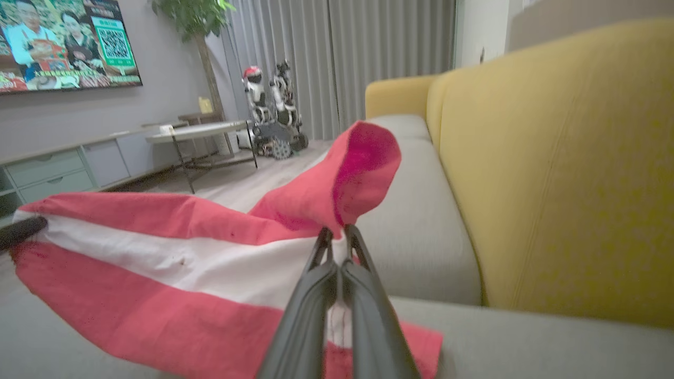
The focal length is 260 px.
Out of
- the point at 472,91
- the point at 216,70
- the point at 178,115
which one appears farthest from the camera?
the point at 216,70

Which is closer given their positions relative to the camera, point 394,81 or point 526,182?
point 526,182

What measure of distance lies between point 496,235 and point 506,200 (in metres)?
0.061

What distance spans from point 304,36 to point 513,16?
8.920 ft

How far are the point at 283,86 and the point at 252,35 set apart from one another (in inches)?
52.39

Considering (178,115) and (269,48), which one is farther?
(269,48)

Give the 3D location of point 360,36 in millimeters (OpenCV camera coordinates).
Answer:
(270, -2099, 3102)

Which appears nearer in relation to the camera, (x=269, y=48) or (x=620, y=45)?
(x=620, y=45)

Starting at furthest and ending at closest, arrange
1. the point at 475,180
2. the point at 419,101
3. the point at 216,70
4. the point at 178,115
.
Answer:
the point at 216,70 > the point at 178,115 > the point at 419,101 > the point at 475,180

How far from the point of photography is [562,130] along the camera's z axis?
29.2cm

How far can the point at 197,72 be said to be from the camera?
3.101m

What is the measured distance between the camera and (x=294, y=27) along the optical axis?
323.5 cm

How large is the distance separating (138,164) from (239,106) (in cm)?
203.7

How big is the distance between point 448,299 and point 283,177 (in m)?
1.904

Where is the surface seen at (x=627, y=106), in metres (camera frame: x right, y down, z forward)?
(0.307, -0.110, 0.258)

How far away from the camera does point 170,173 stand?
2690 millimetres

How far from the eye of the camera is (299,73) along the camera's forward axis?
3445mm

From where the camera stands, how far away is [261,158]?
2.925 m

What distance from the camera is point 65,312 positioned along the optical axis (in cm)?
18.6

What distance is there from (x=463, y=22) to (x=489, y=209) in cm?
277.5

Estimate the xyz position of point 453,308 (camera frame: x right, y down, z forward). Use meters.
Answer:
(0.146, 0.125, 0.327)

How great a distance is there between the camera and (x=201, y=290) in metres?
0.179

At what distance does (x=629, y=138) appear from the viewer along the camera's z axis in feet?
0.869
